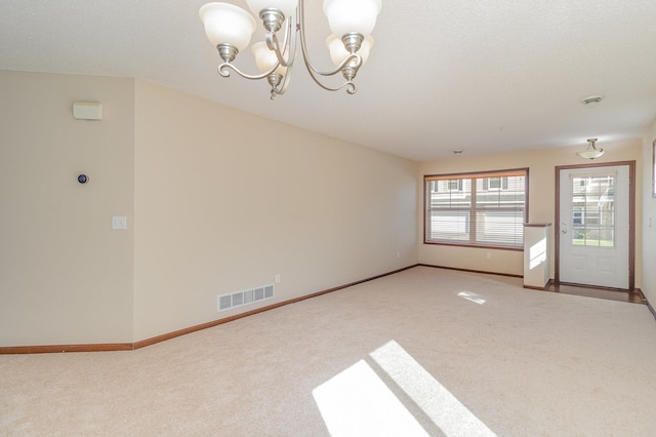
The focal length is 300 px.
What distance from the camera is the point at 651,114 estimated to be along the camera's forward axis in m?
3.51

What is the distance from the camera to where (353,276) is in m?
5.20

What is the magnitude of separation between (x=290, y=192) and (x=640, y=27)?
3.42 meters

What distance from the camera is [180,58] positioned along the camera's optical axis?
2.37 metres

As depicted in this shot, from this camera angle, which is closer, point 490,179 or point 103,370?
point 103,370

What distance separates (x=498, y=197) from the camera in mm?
6074

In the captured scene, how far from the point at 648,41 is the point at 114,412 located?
4.24m

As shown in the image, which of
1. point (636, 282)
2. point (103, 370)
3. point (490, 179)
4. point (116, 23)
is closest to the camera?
point (116, 23)

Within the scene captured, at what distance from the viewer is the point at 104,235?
2.77 m

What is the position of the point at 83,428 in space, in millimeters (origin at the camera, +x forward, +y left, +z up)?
(1764, 1415, -1214)

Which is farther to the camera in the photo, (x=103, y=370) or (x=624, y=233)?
(x=624, y=233)

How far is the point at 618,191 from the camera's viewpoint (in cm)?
485

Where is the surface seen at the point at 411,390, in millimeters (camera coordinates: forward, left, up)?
(2156, -591, -1215)

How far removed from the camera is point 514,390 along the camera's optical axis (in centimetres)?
215

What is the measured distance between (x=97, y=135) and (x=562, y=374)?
437cm

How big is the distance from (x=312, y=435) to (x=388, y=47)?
253cm

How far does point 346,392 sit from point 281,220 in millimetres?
2364

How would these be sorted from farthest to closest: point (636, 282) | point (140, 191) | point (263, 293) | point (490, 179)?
1. point (490, 179)
2. point (636, 282)
3. point (263, 293)
4. point (140, 191)

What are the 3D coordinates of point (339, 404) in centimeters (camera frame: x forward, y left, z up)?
(199, -8, -122)

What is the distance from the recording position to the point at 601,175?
16.4ft

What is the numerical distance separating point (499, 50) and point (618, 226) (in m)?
4.50

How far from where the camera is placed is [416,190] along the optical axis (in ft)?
22.8

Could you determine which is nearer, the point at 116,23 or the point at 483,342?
the point at 116,23
